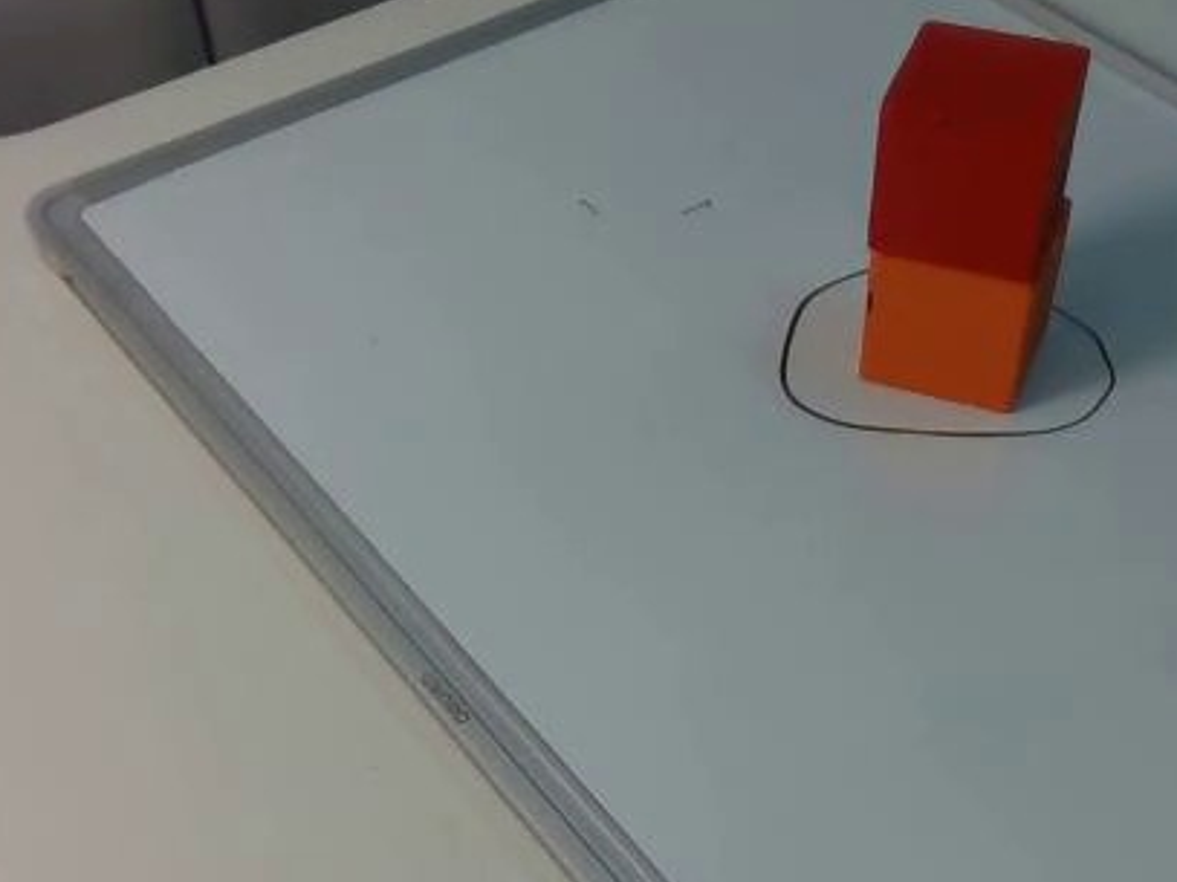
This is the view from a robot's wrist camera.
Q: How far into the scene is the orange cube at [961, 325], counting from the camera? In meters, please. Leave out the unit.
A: 0.545
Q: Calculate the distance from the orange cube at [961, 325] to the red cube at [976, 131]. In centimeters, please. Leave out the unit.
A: 6.5
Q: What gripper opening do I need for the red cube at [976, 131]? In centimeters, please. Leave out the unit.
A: 5.4
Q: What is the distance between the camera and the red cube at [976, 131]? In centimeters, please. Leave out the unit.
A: 49.8
